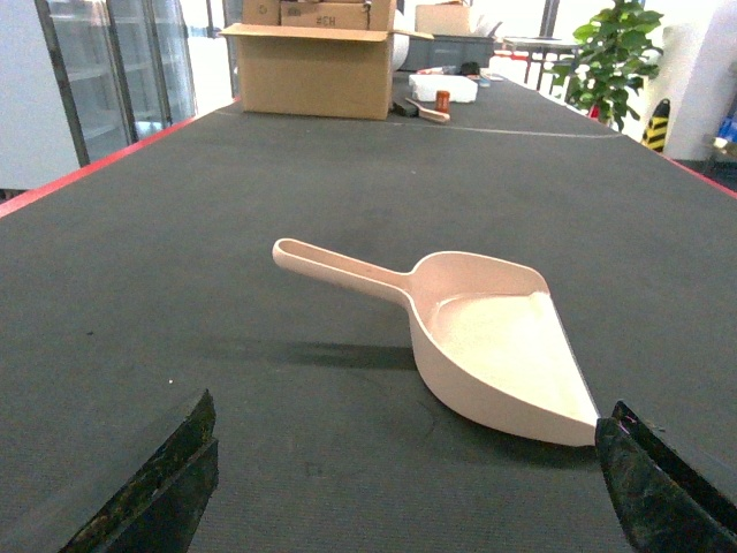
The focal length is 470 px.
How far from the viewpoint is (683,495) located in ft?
0.253

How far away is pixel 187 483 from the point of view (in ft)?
0.278

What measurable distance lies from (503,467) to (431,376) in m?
0.086

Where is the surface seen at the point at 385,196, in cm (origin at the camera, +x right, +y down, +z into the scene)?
(0.8, -16.6, 84.1)

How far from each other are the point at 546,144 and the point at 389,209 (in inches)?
27.13

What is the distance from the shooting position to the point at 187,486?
85 mm

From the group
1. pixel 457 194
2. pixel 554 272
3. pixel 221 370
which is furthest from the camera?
pixel 457 194

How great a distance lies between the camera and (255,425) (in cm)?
35.8

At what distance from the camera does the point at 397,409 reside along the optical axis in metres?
0.378

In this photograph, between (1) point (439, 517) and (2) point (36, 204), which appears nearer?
(1) point (439, 517)

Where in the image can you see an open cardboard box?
[312, 69]

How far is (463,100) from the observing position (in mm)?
1848

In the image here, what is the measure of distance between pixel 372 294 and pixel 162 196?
1.832ft

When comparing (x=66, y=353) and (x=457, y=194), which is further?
(x=457, y=194)

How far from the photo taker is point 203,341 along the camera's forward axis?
0.445 meters

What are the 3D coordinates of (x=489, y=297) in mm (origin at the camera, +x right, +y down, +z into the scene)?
(124, 11, 528)

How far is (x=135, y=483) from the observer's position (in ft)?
0.237

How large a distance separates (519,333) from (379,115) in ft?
3.758
